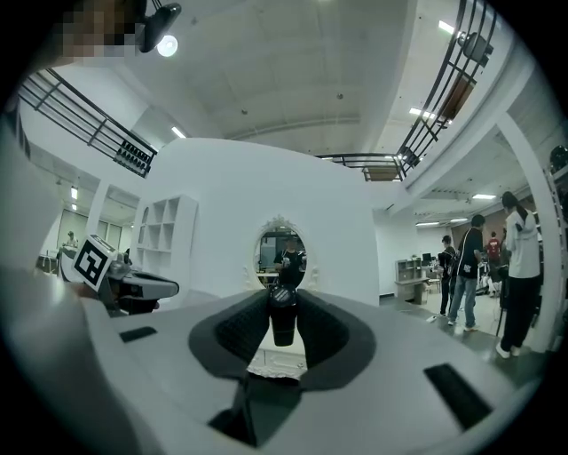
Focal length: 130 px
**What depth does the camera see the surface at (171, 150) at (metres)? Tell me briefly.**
Roughly 2.06 m from the viewpoint.

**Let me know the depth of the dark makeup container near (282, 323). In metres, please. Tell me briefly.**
I'd estimate 0.10 m.

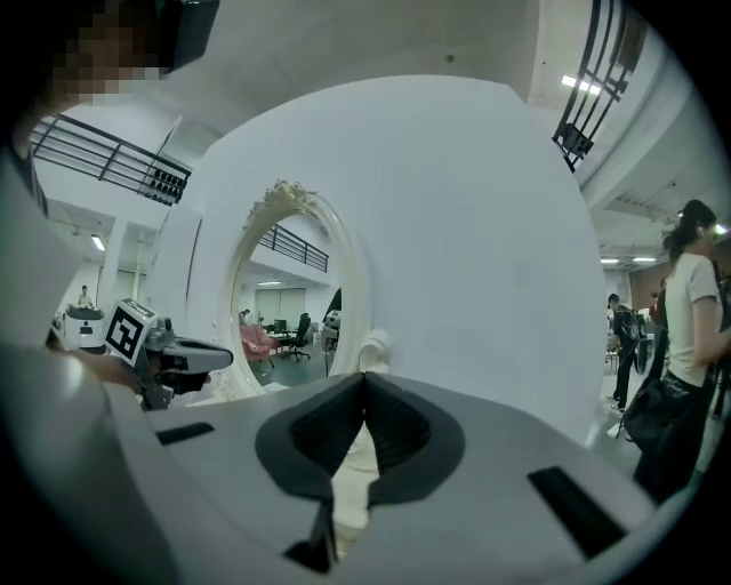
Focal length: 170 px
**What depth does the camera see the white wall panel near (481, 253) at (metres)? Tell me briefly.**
Roughly 0.29 m from the viewpoint.

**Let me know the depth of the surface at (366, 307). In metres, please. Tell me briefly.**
I'd estimate 0.33 m.

